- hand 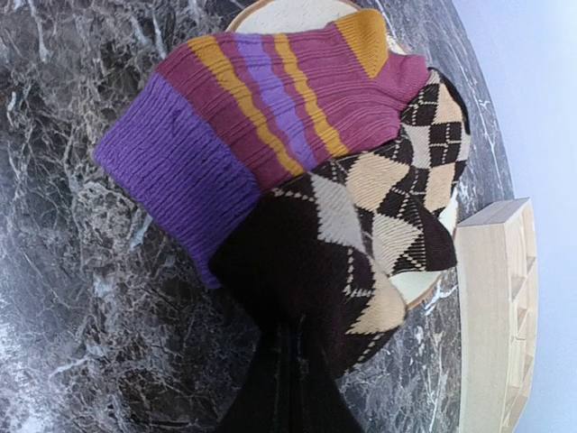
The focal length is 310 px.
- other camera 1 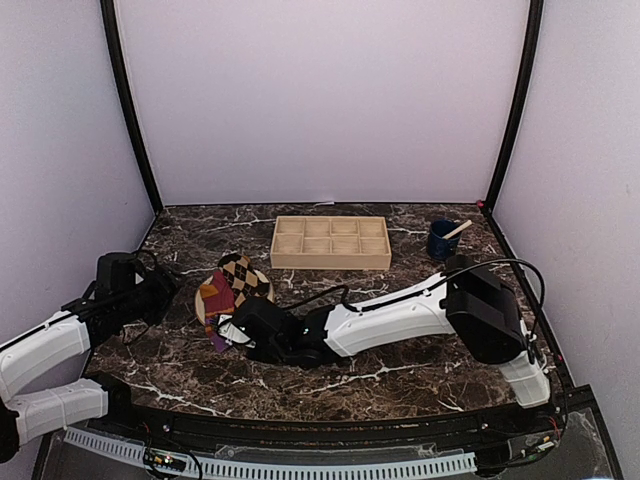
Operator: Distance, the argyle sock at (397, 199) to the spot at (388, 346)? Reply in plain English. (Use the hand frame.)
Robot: I'd say 10.2 centimeters.
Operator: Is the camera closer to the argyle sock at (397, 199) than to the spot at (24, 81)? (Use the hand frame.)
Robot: No
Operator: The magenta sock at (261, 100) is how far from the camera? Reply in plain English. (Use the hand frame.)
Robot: 12.1 centimeters.
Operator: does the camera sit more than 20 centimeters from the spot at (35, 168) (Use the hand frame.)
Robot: No
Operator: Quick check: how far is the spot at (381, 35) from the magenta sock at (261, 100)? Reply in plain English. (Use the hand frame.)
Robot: That's roughly 11.1 centimeters.
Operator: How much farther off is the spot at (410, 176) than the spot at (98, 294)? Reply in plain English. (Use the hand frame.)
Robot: The gap is 6.7 centimeters.
